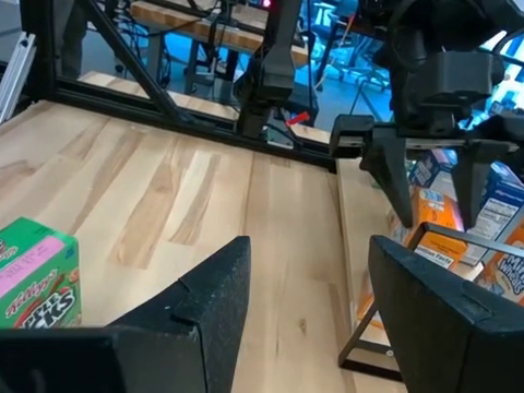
If the camera pans left, will the pink strip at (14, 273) drift toward the middle of the frame?
Yes.
Rotating the image by a half turn, which half holds the black frame bar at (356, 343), left or right?
Left.
Suppose a toss meant for the black frame bar hit the pink strip instead. Did it go wide to the left or right of the target, as seen by the camera?
Left.
In top-left-origin pixel coordinates, is the y of the black frame bar minus the y of the pink strip positive or negative?
Positive.
